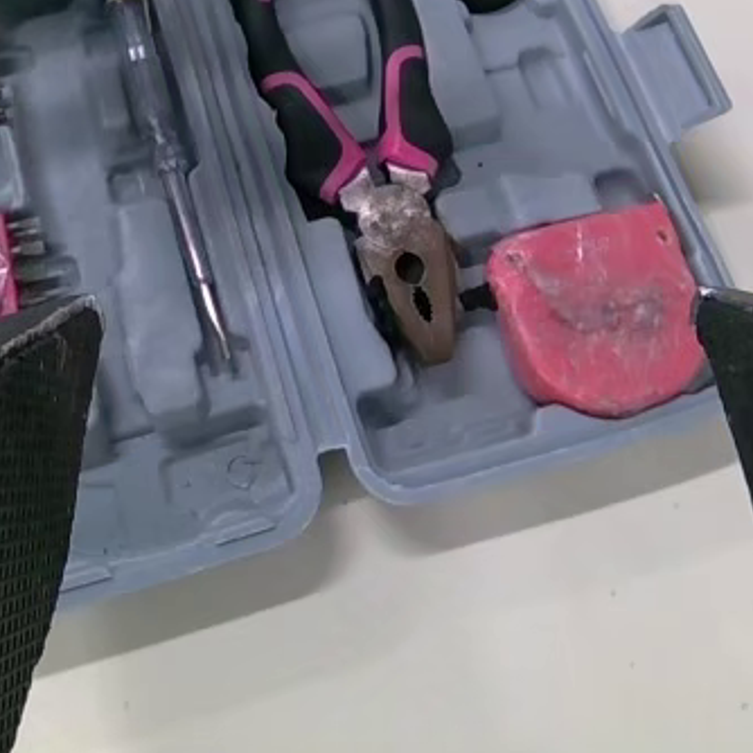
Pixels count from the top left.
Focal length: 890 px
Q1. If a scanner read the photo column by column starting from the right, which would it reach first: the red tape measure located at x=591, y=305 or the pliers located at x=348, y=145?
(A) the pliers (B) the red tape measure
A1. B

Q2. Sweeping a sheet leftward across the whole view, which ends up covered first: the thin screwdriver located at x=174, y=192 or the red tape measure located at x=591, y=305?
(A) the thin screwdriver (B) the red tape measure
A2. B

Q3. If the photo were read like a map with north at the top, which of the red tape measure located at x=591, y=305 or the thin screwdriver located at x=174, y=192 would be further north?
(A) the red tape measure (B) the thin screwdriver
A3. B

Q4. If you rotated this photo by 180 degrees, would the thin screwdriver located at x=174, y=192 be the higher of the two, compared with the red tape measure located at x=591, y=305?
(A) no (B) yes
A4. A

